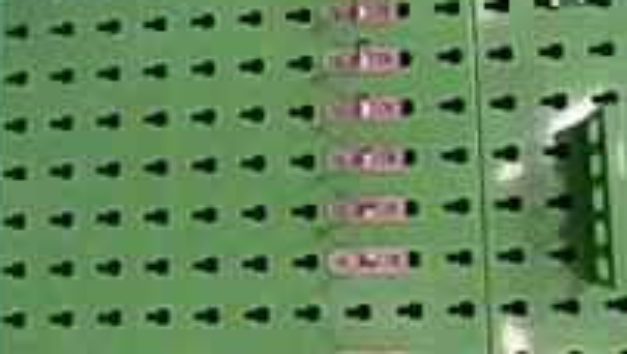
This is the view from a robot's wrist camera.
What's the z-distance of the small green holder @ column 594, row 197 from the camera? About 61.3 centimetres from the camera.
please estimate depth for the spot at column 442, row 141 About 66.2 centimetres.
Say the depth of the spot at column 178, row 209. About 67.9 centimetres.
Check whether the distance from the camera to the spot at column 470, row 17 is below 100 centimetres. yes
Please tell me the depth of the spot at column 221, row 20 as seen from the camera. It's about 69.4 centimetres away.
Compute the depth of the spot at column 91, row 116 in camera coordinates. Somewhere near 69.7 centimetres.
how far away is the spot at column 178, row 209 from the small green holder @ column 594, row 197 40.1 centimetres
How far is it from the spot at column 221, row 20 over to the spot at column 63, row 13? About 17.0 centimetres, straight-line.
